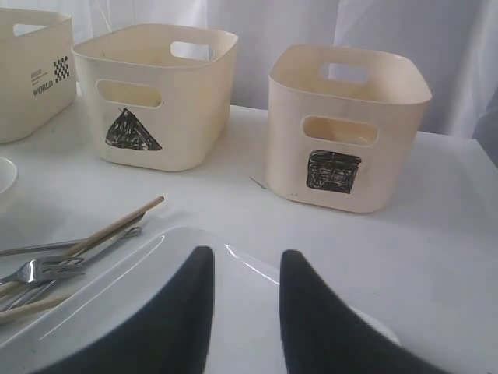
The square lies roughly twelve inches from the fingertips.
